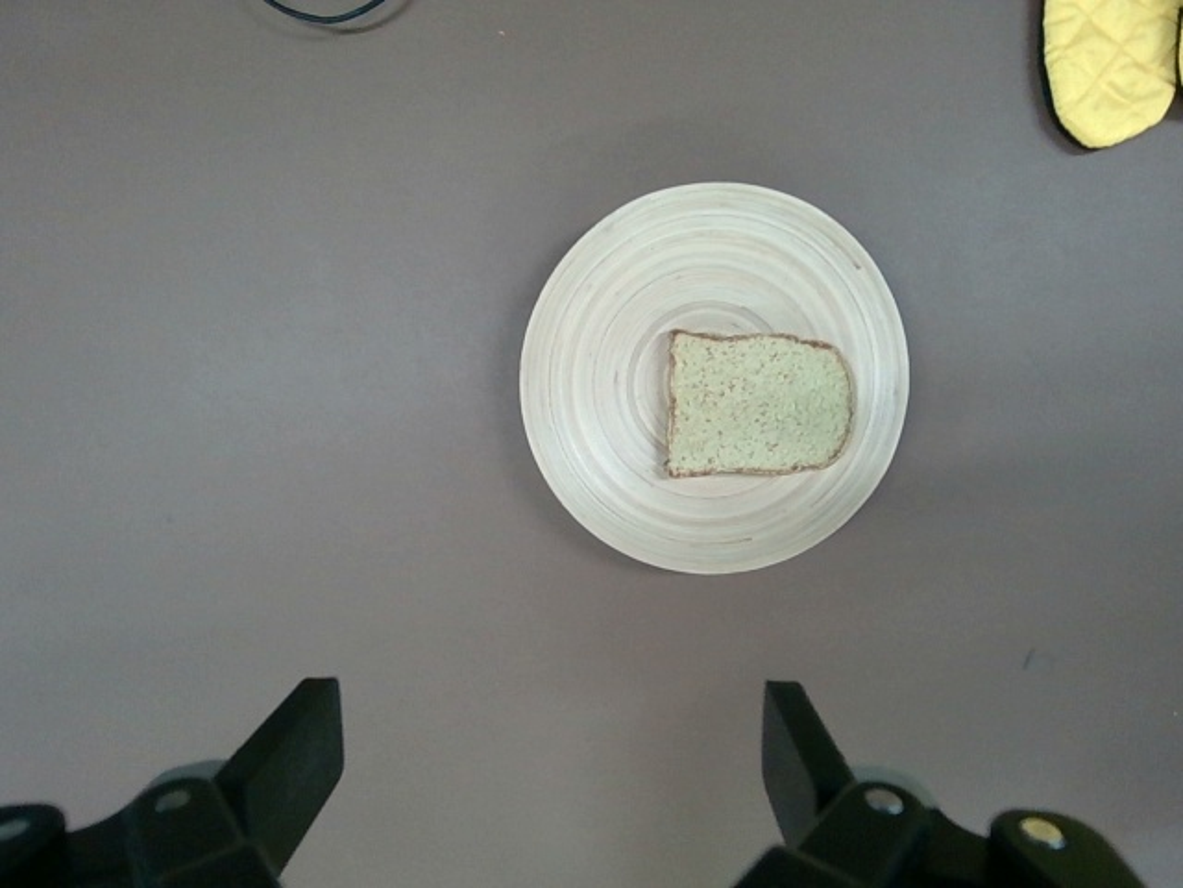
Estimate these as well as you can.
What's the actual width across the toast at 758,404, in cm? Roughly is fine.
approx. 14 cm
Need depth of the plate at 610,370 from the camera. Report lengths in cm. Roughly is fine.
approx. 58 cm
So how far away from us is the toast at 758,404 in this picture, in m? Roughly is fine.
approx. 0.56 m
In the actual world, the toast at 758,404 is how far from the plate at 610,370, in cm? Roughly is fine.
approx. 12 cm
